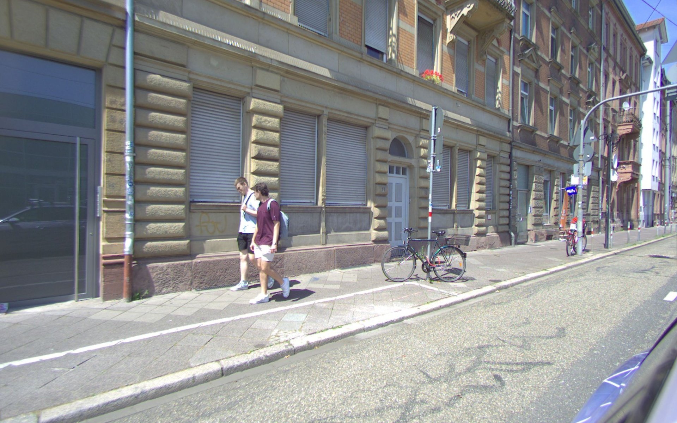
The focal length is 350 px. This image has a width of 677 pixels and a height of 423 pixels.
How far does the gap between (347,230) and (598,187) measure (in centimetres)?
2096

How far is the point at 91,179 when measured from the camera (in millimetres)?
5203

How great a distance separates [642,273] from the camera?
8632 millimetres

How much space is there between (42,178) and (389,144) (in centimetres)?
708

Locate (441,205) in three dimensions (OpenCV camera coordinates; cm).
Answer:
(347, -6, 1125)

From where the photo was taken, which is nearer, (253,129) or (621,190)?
(253,129)

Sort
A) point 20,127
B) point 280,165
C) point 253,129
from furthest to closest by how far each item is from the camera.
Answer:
point 280,165
point 253,129
point 20,127

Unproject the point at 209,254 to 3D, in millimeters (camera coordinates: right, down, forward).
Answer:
(-2170, 787, 6106)

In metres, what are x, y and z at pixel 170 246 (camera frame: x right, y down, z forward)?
(-2.64, 0.60, 5.64)

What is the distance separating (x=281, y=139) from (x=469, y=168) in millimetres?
7651

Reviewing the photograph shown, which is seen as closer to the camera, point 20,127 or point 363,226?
point 20,127

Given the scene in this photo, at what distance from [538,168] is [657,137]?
26554 millimetres

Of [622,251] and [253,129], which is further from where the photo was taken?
[622,251]

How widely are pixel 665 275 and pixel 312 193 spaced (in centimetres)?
855

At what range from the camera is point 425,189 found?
10095mm

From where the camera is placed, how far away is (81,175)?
5.17 m

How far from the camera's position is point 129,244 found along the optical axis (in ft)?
17.0

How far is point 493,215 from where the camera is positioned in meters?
13.2

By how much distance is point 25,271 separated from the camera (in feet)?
15.6

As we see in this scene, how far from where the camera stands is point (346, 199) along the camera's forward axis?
8.57 metres

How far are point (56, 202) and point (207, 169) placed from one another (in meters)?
2.24

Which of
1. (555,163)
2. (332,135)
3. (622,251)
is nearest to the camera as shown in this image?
(332,135)

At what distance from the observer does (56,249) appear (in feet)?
16.3
